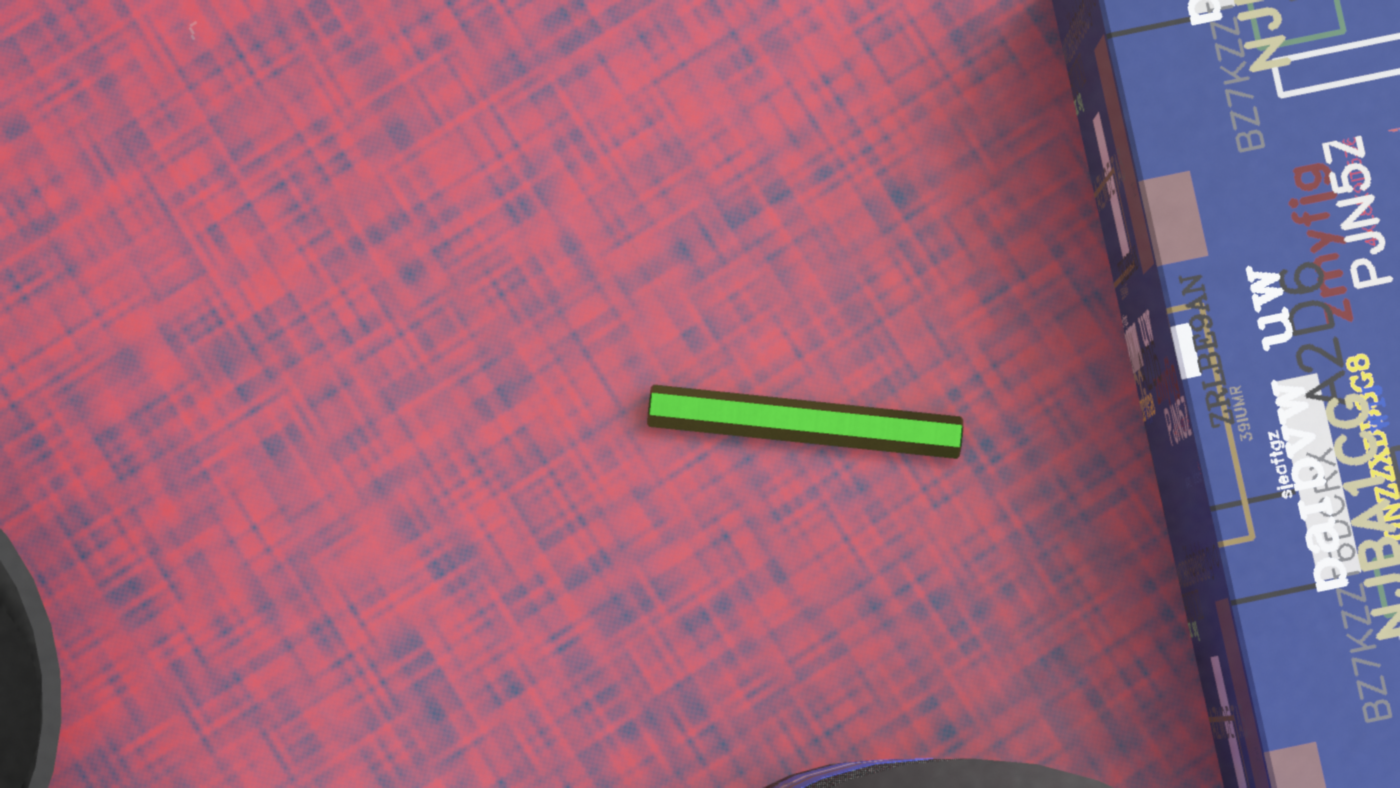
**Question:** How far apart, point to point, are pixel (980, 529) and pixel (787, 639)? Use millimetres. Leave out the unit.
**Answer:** 41

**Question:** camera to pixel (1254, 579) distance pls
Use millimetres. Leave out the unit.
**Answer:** 628

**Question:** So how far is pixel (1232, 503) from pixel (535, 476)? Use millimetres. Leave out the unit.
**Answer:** 133

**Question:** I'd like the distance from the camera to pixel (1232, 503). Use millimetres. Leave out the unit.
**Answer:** 629

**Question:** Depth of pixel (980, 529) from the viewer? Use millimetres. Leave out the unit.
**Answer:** 687

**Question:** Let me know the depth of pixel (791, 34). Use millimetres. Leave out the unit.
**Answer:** 695

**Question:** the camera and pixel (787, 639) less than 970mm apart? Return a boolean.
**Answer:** true

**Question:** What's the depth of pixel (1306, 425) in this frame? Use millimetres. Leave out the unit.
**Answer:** 630

